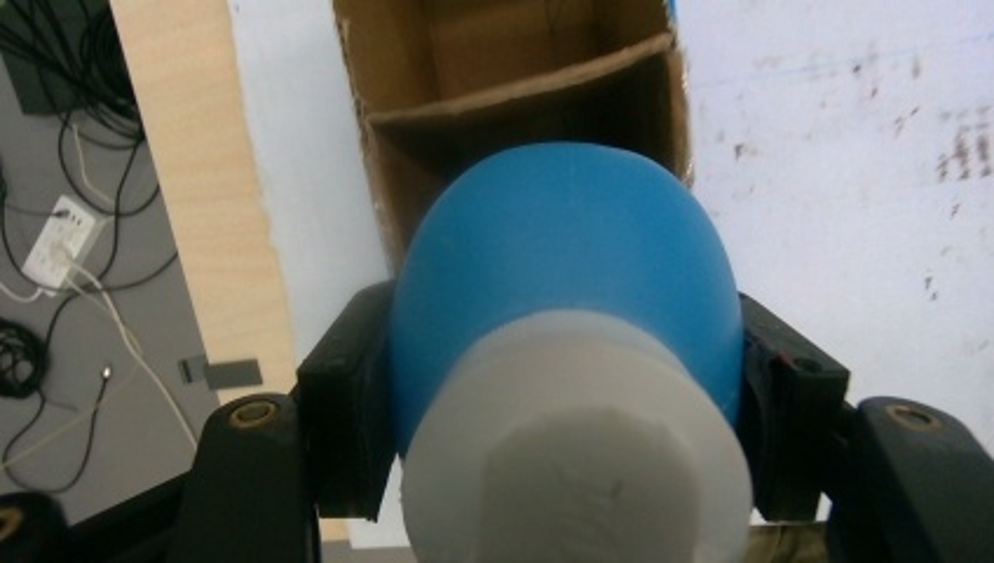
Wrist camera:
Operator: If the image were flipped vertically, which would be further left, the white cap at pixel column 575, row 463 or the white power strip?
Robot: the white power strip
Operator: In which direction, left or right, would the white power strip travel across the frame if it were brought toward the middle?
Robot: right
Operator: If the white power strip is ranked as less distant from the camera than the white cap at pixel column 575, row 463, is that ranking wrong or correct?
Robot: wrong
Operator: Suppose a radar at the camera lens pinged once. Would the echo off the white cap at pixel column 575, row 463 arrive before the echo off the white power strip?
Robot: yes
